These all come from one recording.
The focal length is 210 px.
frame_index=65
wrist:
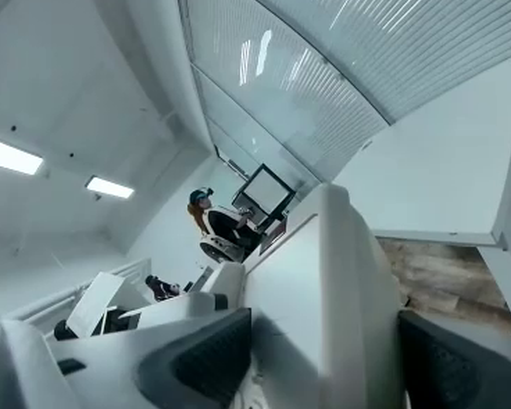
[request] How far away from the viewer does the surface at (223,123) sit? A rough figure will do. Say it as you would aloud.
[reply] Two thousand seven hundred twenty millimetres
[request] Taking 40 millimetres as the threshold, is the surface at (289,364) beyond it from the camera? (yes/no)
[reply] Yes
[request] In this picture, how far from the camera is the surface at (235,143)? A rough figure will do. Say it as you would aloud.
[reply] Three thousand thirty-five millimetres
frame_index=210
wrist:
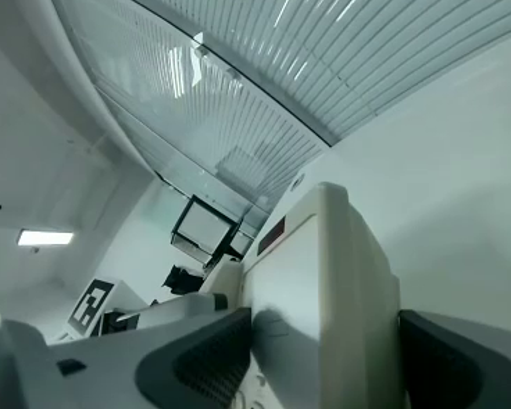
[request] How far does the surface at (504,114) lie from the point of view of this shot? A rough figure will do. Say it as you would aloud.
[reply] Eighty-nine millimetres
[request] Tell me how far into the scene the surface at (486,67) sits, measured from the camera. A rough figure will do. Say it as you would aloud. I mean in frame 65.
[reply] Two hundred ninety-eight millimetres
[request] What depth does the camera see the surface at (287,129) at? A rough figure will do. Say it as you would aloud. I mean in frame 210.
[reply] Five hundred eighty-nine millimetres
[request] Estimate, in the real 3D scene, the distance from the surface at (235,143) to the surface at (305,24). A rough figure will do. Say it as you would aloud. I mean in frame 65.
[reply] Two thousand three hundred fifty-four millimetres
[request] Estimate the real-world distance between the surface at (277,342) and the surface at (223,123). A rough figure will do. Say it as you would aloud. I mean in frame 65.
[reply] Two thousand eight hundred ninety-eight millimetres
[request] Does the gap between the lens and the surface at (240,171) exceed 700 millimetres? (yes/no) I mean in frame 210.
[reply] Yes
